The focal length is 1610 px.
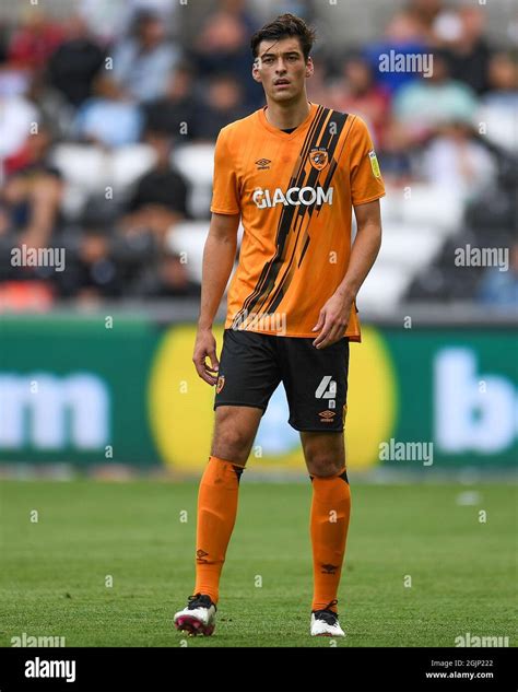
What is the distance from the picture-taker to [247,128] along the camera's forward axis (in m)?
6.84

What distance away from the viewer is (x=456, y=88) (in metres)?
17.9

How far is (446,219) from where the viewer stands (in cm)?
1698

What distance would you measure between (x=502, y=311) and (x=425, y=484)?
5.77ft

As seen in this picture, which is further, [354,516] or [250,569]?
[354,516]

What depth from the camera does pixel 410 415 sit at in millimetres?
14000

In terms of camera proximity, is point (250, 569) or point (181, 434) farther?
point (181, 434)

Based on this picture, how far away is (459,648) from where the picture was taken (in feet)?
20.4

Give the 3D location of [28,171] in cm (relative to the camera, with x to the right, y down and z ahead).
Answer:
(-247, -188, 1734)

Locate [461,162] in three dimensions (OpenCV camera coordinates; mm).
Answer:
(2178, -1972, 17344)

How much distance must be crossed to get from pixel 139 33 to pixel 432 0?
11.2 feet

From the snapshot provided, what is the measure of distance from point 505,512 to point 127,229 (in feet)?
19.6

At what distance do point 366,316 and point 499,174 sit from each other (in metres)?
3.61

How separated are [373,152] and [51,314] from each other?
8.06m

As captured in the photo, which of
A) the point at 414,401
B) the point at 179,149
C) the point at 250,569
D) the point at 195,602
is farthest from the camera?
the point at 179,149

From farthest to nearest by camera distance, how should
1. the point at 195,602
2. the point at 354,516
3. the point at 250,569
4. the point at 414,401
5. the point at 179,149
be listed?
1. the point at 179,149
2. the point at 414,401
3. the point at 354,516
4. the point at 250,569
5. the point at 195,602

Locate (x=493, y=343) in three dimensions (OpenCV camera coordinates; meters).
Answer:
(2.05, -0.02, 14.12)

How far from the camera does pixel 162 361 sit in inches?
564

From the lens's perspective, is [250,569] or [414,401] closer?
[250,569]

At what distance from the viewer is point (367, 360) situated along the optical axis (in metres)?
14.2

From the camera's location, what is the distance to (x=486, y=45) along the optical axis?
59.8 ft

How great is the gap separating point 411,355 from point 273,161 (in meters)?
7.56

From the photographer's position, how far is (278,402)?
1391 centimetres
